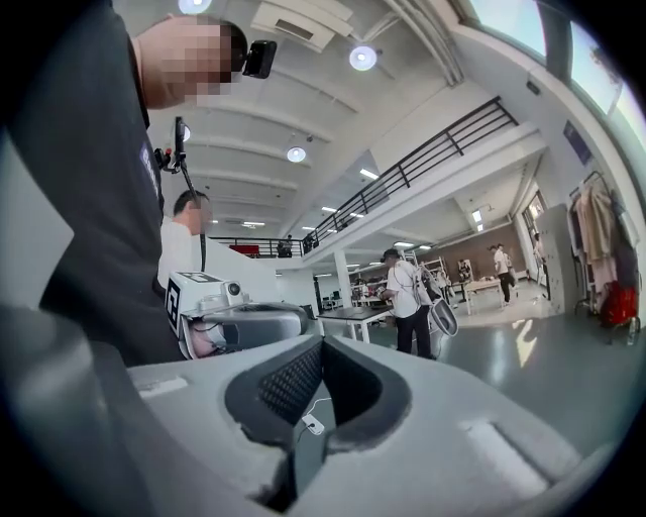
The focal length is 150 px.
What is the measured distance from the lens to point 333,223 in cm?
550.4

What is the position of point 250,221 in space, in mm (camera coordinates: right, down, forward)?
(-4218, -2215, 7972)

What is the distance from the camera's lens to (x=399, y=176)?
9.867 feet

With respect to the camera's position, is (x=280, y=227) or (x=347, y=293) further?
(x=280, y=227)

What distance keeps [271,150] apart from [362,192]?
364.1 centimetres

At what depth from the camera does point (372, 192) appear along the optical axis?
372.7 cm

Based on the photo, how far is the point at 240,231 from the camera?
323.02 inches

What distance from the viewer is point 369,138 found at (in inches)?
135.13

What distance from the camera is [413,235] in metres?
4.684

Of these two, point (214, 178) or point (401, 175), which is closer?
point (401, 175)

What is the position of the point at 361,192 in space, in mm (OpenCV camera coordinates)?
(991, -1863, 3879)

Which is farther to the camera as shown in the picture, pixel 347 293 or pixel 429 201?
pixel 347 293

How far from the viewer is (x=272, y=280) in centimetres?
437.5

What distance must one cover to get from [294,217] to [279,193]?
1396 millimetres

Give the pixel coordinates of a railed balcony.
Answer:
[424, 161]

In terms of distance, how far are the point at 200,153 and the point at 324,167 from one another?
178.32 inches

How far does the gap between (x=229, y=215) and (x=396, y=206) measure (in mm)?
8083

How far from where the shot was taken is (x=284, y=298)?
22.278 feet
